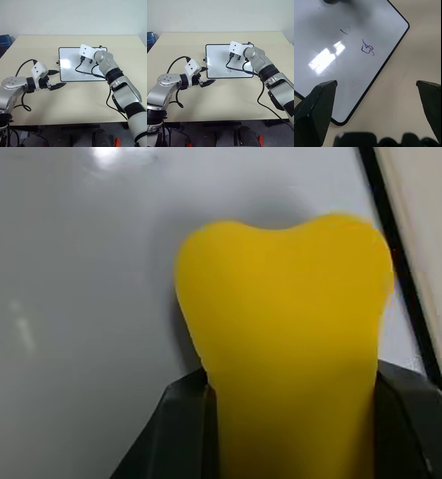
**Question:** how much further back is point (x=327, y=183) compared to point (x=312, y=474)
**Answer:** approx. 2.4cm

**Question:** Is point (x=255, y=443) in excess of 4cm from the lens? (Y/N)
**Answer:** Y

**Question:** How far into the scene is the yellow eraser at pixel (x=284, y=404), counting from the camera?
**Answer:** approx. 8.3cm

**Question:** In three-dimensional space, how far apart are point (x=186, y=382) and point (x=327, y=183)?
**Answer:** approx. 5.1cm

